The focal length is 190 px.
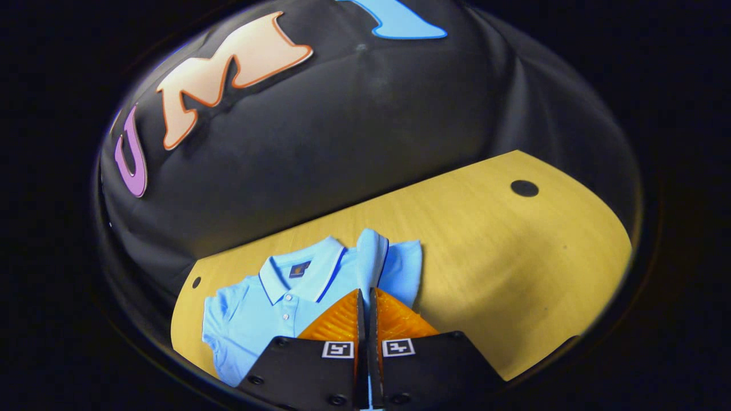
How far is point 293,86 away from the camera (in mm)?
210

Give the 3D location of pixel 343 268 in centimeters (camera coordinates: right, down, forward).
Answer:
(-3.2, 9.5, 24.7)

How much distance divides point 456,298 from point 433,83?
15.07 inches

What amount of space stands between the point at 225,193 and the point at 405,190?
370 mm

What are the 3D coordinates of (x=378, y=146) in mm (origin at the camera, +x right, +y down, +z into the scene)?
(22, -126, 305)

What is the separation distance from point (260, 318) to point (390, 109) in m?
0.437

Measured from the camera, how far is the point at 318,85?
0.718ft

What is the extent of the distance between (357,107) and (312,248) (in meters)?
0.281

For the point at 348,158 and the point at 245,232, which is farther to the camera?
the point at 245,232

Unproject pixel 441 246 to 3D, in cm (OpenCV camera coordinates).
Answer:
(9.8, 5.4, 22.0)

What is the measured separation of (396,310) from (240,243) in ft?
1.440

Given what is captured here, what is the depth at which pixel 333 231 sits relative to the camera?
0.329m

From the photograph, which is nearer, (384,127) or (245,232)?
(384,127)

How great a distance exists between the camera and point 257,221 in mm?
350

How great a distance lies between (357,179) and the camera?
13.34 inches

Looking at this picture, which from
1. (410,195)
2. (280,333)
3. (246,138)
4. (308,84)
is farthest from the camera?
(410,195)

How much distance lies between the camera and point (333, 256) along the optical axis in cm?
26.7

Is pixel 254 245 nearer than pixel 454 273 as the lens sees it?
No

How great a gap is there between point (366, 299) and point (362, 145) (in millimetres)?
269

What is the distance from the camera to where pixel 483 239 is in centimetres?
20.0

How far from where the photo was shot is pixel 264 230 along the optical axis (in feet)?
1.212

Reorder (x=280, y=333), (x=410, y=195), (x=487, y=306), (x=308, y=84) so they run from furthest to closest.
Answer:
1. (x=410, y=195)
2. (x=308, y=84)
3. (x=280, y=333)
4. (x=487, y=306)

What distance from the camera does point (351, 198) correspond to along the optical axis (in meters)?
0.362
